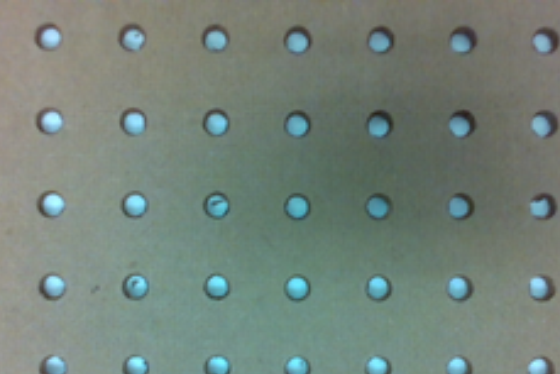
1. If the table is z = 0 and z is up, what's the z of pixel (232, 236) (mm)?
Its height is 0 mm.
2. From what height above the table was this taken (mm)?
It's 231 mm up.
